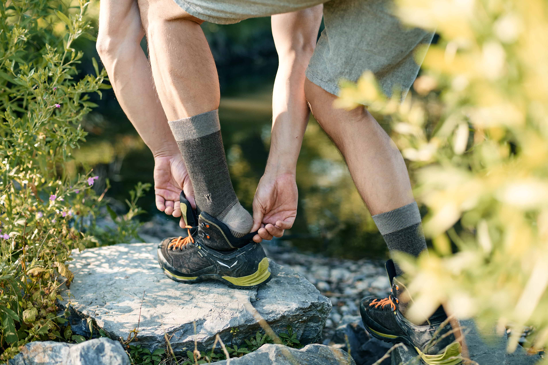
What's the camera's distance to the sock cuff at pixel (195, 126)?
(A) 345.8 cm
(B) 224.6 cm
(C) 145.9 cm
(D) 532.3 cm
(C)
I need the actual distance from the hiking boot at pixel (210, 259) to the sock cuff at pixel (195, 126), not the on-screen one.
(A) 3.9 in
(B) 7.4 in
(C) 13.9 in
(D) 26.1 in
(C)
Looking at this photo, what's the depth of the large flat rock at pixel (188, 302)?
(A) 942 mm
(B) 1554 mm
(B)
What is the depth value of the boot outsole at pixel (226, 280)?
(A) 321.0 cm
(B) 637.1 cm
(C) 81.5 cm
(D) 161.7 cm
(D)
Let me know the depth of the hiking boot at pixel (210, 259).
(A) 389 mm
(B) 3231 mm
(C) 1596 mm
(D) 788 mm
(C)
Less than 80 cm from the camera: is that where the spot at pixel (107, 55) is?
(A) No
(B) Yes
(A)
